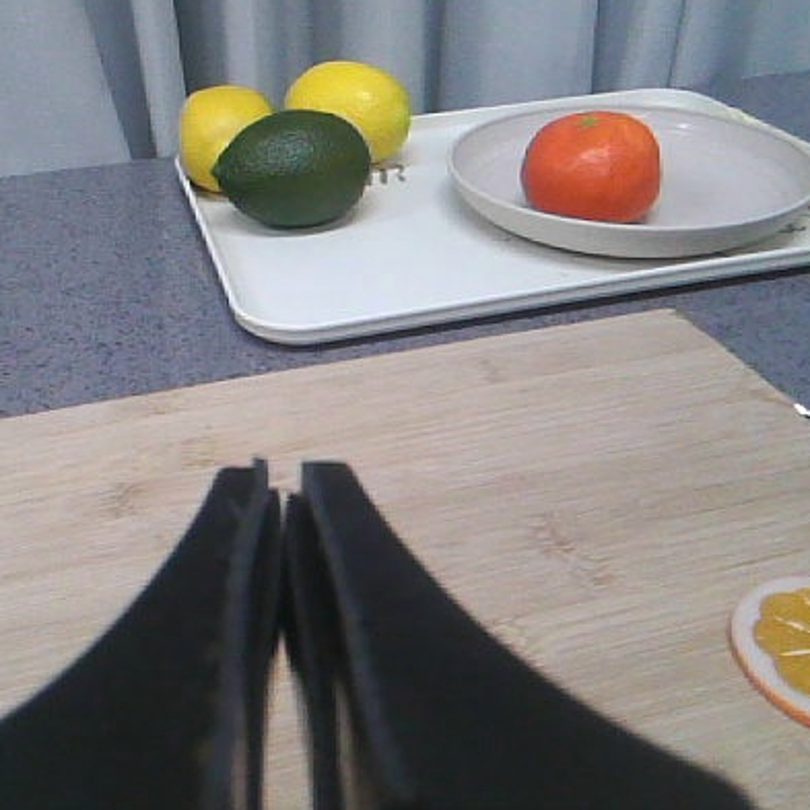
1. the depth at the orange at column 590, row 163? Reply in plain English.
Looks like 516 millimetres.
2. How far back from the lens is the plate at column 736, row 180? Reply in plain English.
Maybe 602 millimetres.
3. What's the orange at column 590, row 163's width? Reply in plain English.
Maybe 68 millimetres.
